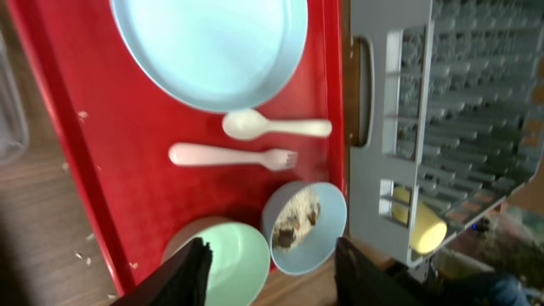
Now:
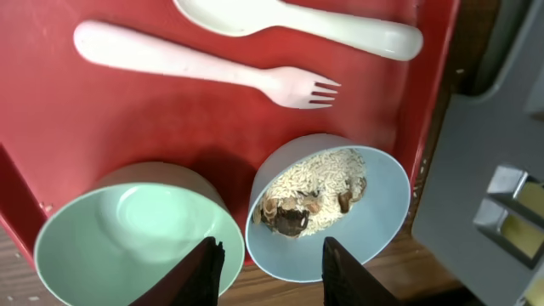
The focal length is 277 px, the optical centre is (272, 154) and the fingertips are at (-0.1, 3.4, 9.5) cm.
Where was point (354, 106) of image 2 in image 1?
[305, 164]
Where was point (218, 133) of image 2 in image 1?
[237, 193]
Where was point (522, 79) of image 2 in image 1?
[377, 137]
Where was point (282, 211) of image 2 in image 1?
[281, 231]
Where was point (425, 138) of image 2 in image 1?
[343, 173]
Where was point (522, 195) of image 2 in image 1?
[394, 193]
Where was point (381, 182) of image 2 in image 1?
[328, 202]
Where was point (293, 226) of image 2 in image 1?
[289, 239]
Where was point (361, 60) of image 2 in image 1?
[306, 140]
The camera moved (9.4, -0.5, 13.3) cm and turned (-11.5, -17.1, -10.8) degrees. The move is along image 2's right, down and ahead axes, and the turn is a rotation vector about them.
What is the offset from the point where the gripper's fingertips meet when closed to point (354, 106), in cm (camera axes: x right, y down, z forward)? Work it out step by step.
In image 1: (305, 164)
Lens distortion: small
Without the rotation = (305, 164) rotated by (11.5, 17.1, 10.8) degrees = (398, 121)
Disparity in x = 398 - 354 = 44 px
Pixels from centre = 398 - 272 = 126 px
Depth = (focal length * move right - pixels from centre * move ahead) / disparity = (277 * 9.4 - 126 * 13.3) / 44 = (2603.8 - 1675.8) / 44 = 928 / 44 = 21.1 cm
Right of the camera = (x - centre x) * depth / focal length = (354 - 272) * 21.1 / 277 = 6.2 cm
Down from the camera = (y - centre y) * depth / focal length = (106 - 154) * 21.1 / 277 = -3.7 cm
From the fingertips = (right, down, depth) - fingertips = (6.2, -3.7, 21.1) - (-0.1, 3.4, 9.5) = (6.3, -7.1, 11.6) cm
Between the fingers? no
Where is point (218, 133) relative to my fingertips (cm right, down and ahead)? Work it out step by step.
In image 1: (237, 193)
Lens distortion: small
Without the rotation = (237, 193) rotated by (11.5, 17.1, 10.8) degrees = (319, 138)
Disparity in x = 319 - 218 = 101 px
Pixels from centre = 319 - 272 = 47 px
Depth = (focal length * move right - pixels from centre * move ahead) / disparity = (277 * 9.4 - 47 * 13.3) / 101 = (2603.8 - 625.1) / 101 = 1978.7 / 101 = 19.6 cm
Right of the camera = (x - centre x) * depth / focal length = (218 - 272) * 19.6 / 277 = -3.8 cm
Down from the camera = (y - centre y) * depth / focal length = (133 - 154) * 19.6 / 277 = -1.5 cm
From the fingertips = (right, down, depth) - fingertips = (-3.8, -1.5, 19.6) - (-0.1, 3.4, 9.5) = (-3.7, -4.9, 10.1) cm
Between the fingers? no
